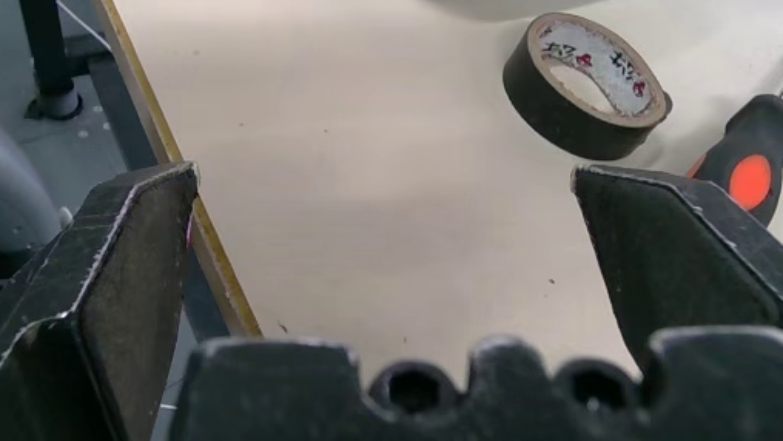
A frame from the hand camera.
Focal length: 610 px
**Question:** Planning a pinch grasp: is the tape roll narrower than the 13 centimetres finger gap? Yes or no?
**Answer:** yes

**Question:** Find the real distance, not the image one, between the tape roll located at [603, 130] and the screwdriver located at [743, 164].
**Answer:** 4.4 centimetres

